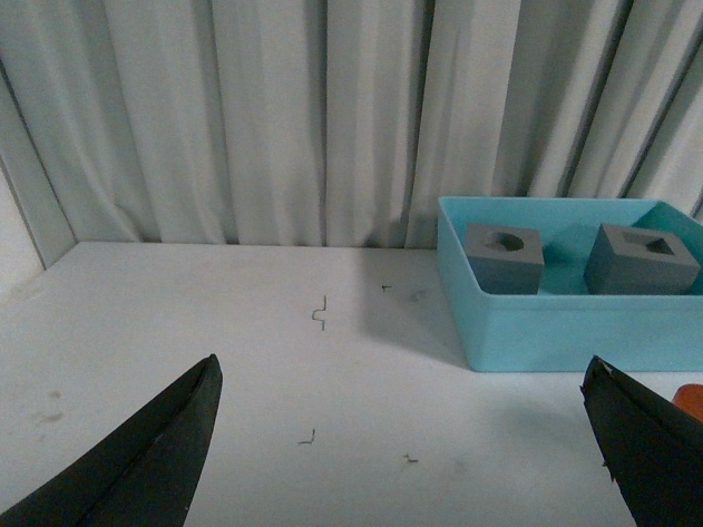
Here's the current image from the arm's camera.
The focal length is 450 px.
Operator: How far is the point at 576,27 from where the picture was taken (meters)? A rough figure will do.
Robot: It's roughly 0.50 meters from the lens.
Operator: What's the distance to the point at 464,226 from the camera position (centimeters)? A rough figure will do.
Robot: Looks like 62 centimeters.
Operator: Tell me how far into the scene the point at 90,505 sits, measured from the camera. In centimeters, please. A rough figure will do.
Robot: Close to 6 centimeters.
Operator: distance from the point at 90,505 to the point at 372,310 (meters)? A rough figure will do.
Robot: Straight line: 0.49 meters.
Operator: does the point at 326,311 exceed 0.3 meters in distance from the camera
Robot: Yes.
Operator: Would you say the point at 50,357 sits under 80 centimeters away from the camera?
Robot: Yes.
